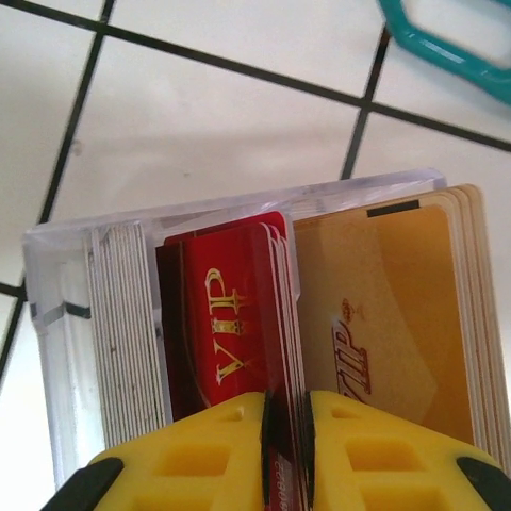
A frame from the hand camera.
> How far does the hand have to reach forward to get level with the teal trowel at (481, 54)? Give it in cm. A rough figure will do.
10 cm
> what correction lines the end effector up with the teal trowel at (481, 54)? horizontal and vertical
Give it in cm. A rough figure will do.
right by 7 cm, up by 7 cm
